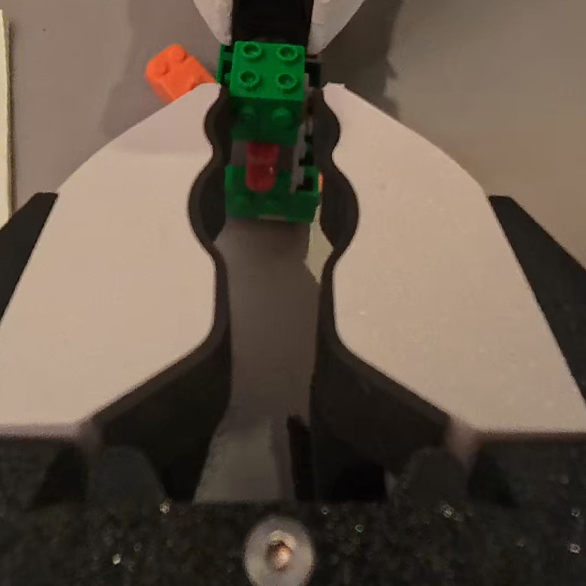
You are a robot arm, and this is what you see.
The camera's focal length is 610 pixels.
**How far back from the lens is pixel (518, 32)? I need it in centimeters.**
It's about 20.9 cm away.

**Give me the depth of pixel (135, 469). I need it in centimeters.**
Around 6.4 cm.

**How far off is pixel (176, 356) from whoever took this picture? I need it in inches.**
It's roughly 2.9 in from the lens.

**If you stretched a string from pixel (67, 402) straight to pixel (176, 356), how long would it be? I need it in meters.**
roughly 0.012 m

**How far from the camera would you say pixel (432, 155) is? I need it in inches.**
Around 4.0 in.

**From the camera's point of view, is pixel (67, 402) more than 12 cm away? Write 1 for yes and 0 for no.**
0

